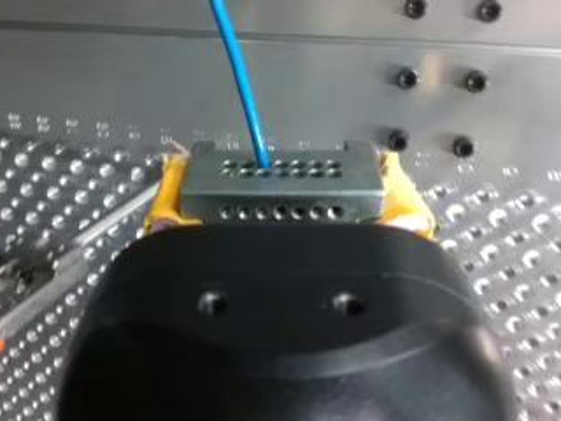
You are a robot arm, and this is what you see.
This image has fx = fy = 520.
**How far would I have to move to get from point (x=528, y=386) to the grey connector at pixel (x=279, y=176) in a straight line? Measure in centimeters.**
25.3 cm

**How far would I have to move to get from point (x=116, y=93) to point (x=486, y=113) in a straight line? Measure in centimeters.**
19.2 cm

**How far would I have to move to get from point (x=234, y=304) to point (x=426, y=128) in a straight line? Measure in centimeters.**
21.0 cm

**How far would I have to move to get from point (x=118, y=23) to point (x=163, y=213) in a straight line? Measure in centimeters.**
19.7 cm

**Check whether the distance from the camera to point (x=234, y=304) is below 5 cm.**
no

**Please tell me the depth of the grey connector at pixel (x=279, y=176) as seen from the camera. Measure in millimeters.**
118 mm

